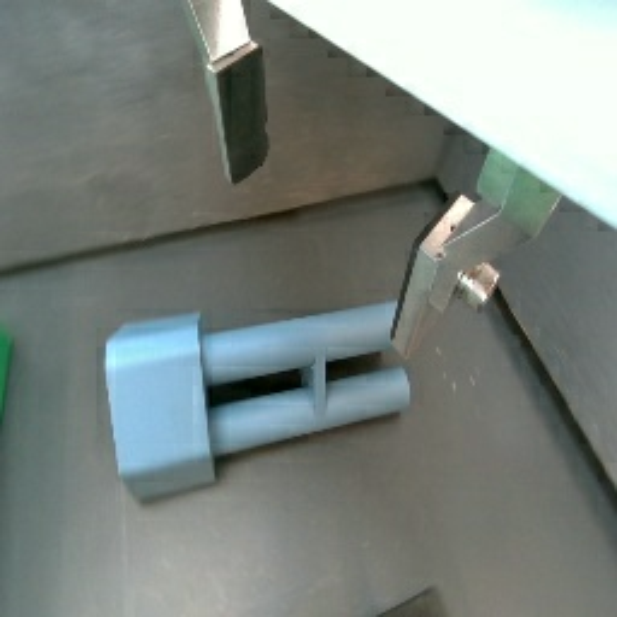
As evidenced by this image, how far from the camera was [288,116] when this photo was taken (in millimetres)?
274

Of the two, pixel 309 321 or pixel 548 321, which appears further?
pixel 548 321

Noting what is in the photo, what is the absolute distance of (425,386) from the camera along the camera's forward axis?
23.0 centimetres

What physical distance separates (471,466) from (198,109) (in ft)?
0.797

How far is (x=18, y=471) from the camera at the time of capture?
0.198m

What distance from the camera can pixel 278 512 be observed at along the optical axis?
0.194 meters

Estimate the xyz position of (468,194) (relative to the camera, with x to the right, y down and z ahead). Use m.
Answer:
(0.128, -0.065, 0.285)

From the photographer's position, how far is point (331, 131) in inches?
11.12

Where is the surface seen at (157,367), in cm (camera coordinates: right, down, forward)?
(-6.3, 1.9, 16.4)

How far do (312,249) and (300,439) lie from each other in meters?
0.111

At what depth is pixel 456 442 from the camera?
215 millimetres

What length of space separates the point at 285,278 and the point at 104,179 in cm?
13.3

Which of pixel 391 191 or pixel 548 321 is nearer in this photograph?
pixel 548 321

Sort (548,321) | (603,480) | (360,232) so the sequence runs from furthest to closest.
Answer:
(360,232) > (548,321) > (603,480)

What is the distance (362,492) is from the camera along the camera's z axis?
20.0cm

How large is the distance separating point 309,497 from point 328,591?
0.112 ft

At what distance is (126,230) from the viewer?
0.262 m

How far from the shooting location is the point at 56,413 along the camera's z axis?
0.213 m

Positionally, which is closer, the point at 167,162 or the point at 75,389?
the point at 75,389

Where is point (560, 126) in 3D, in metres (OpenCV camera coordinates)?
(0.044, -0.023, 0.063)

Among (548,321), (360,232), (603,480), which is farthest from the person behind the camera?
(360,232)

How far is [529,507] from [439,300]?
13.6 centimetres

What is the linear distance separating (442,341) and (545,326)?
0.203 feet
